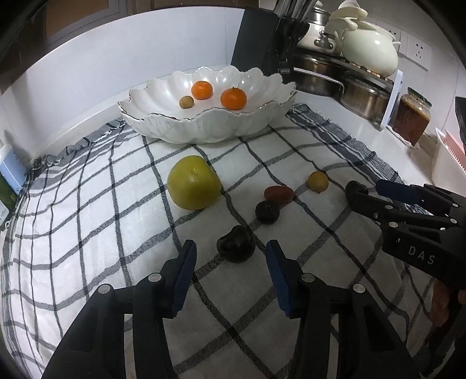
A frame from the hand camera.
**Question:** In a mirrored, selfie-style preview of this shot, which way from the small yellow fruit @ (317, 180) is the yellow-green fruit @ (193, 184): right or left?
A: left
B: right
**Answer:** B: right

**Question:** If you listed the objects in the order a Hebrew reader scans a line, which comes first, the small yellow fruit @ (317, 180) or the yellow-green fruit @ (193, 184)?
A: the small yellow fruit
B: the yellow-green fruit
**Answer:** A: the small yellow fruit

